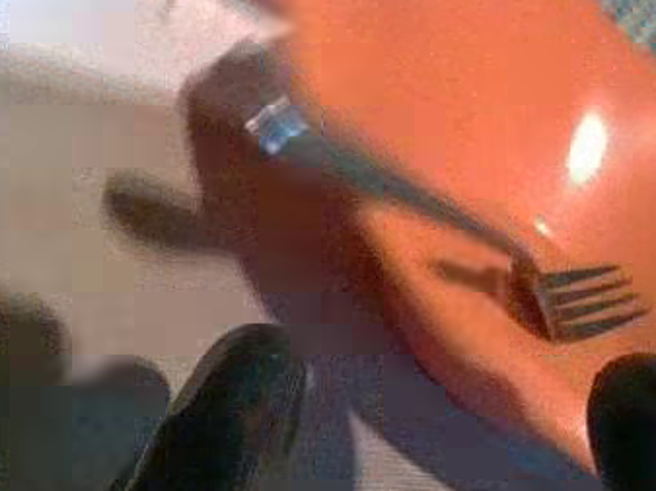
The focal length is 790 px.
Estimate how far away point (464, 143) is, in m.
0.235
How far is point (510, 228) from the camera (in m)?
0.239
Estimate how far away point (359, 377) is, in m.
0.189
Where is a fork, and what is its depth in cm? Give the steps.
Pixel: (588, 302)
Edge pixels: (212, 71), (622, 326)
Span in the image = sqrt((622 - 212)**2 + (326 - 71)**2) = 483 px
True span ~ 14.4 cm
Distance = focal length * true span / span in the image = 790 * 14.4 / 483 = 23.6 cm
